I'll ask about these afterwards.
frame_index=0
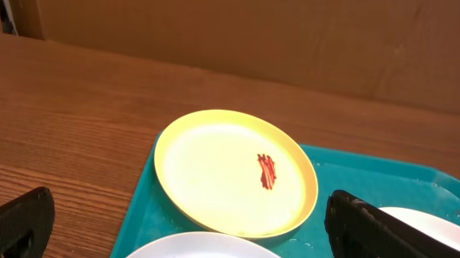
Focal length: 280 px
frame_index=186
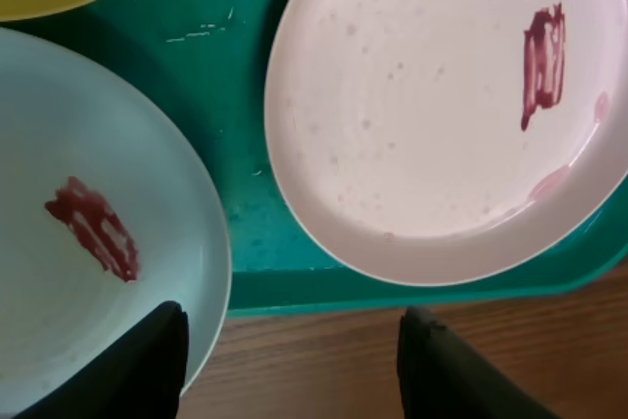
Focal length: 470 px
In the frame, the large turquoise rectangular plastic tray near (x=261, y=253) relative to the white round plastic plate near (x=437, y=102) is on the left.
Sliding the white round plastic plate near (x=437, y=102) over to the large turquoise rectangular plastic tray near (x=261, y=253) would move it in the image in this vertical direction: down.
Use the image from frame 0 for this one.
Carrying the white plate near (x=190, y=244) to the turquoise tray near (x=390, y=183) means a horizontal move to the right in the frame.
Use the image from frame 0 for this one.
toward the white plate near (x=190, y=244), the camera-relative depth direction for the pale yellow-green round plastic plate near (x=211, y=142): closer
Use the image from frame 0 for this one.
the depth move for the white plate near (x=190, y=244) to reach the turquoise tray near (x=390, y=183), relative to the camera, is farther
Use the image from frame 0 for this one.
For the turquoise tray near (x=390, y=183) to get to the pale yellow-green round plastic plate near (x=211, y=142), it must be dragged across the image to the left.
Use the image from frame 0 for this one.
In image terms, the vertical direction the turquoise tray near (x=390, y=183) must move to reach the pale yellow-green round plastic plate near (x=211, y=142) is up.
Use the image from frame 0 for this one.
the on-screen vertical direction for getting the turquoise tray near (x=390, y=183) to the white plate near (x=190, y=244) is down
